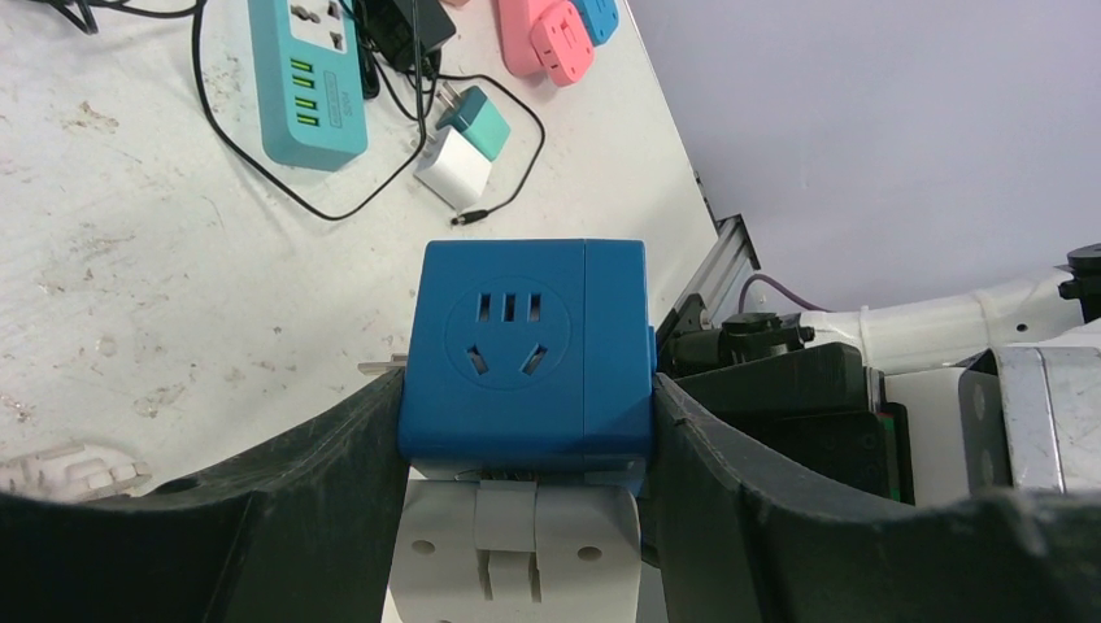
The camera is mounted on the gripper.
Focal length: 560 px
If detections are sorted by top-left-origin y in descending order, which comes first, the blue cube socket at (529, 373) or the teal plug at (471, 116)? the blue cube socket
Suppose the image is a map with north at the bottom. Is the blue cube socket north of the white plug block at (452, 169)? yes
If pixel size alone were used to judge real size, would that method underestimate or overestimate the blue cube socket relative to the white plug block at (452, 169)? overestimate
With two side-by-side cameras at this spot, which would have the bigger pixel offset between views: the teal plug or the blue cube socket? the blue cube socket
